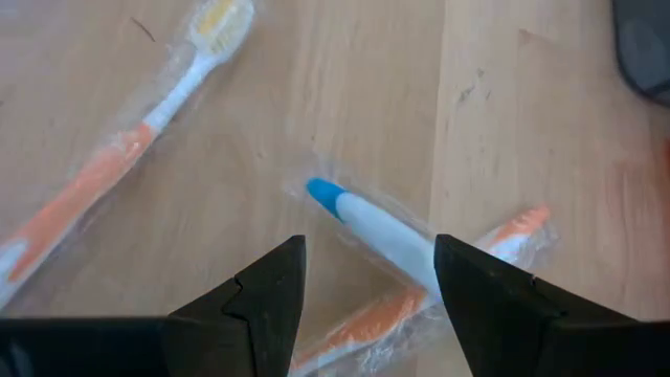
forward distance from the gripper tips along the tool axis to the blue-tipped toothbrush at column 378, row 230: 1.6 centimeters.
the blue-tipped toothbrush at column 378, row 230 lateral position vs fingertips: Right 0.5 centimeters.
